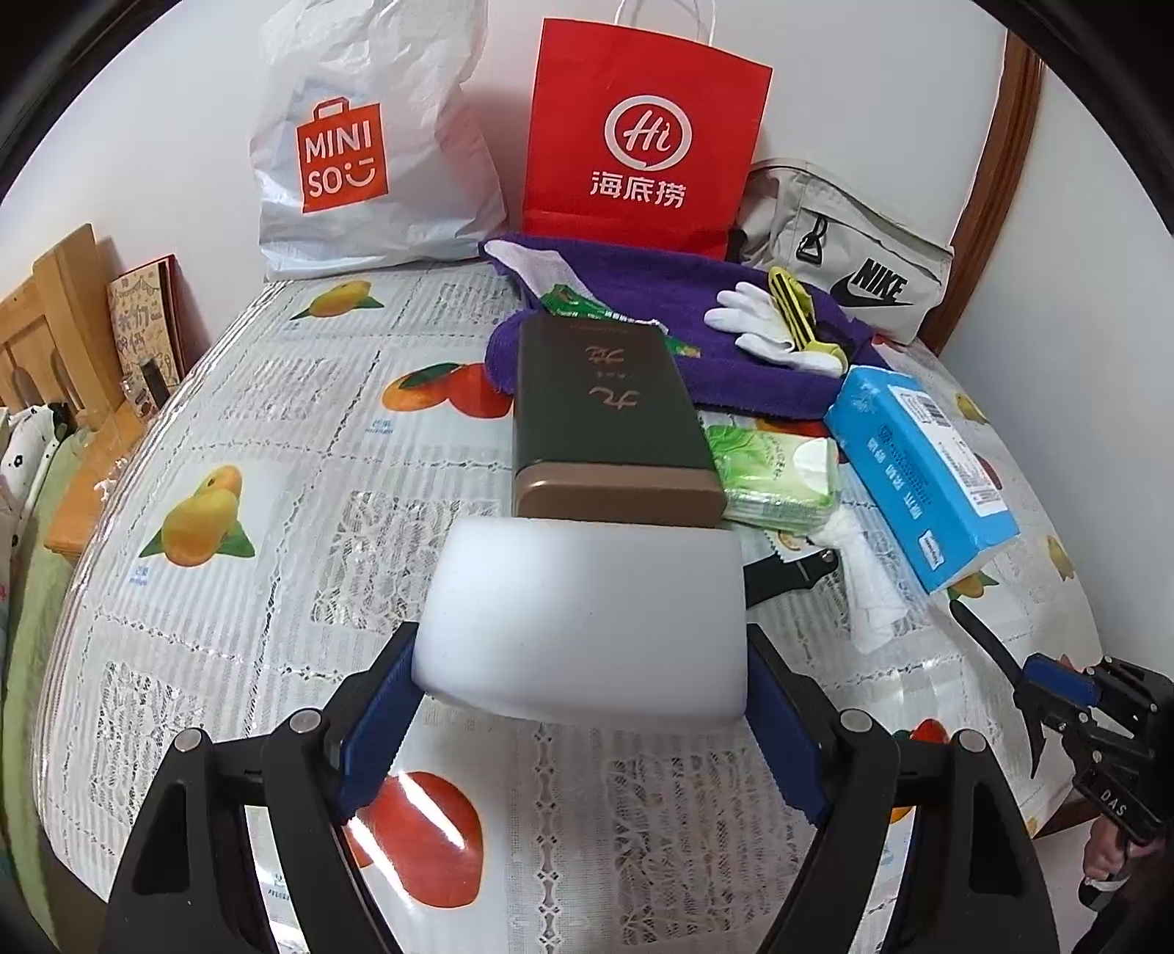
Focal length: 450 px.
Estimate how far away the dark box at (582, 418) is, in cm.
18.5
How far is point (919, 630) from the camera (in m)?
0.204
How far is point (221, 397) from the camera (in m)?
0.237
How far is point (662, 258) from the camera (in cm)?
39.4
